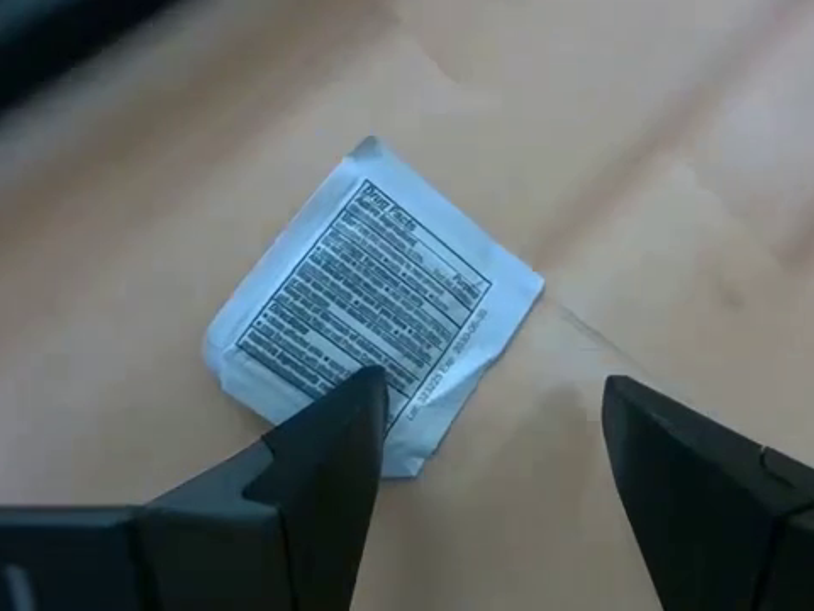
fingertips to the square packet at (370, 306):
1.3 in.
